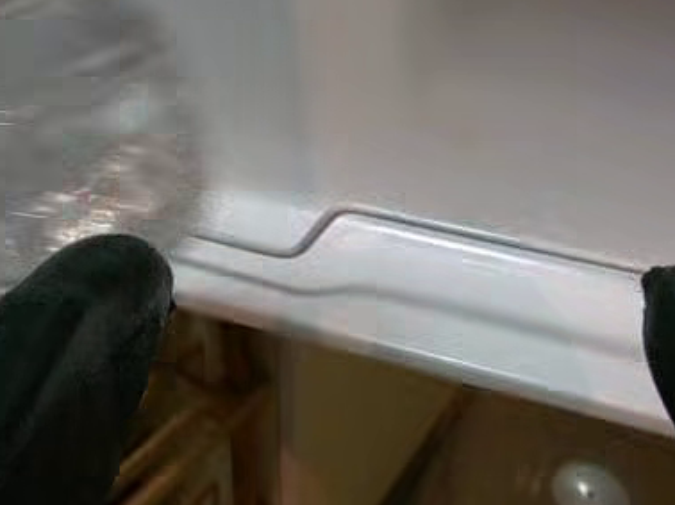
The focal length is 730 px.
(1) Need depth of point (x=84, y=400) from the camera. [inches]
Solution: Depth: 2.9 inches.
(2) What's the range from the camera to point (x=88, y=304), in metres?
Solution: Its depth is about 0.079 metres.
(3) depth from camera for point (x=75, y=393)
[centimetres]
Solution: Somewhere near 7.2 centimetres.
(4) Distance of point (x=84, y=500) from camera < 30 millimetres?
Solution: no
